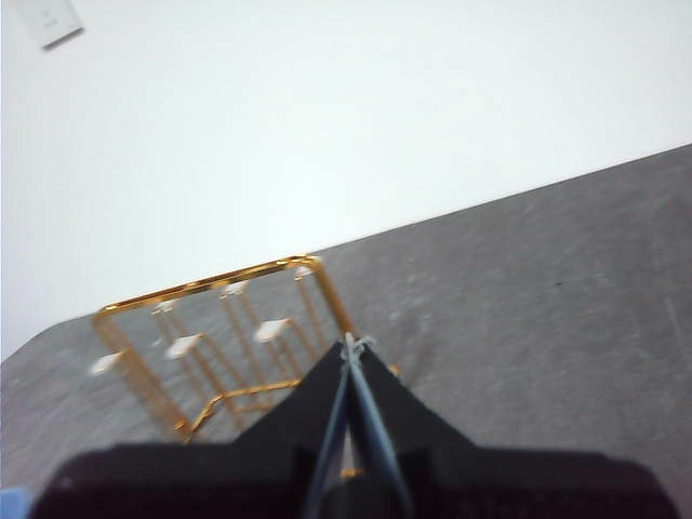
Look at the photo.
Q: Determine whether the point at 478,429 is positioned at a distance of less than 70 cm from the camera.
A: Yes.
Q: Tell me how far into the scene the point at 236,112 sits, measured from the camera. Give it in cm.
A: ~78.3 cm.
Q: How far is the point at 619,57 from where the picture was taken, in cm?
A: ~65.2 cm.
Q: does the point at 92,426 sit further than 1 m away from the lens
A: No.
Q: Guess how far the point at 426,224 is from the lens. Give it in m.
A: ~0.795 m.
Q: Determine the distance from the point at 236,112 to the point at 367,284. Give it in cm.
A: ~35.4 cm.
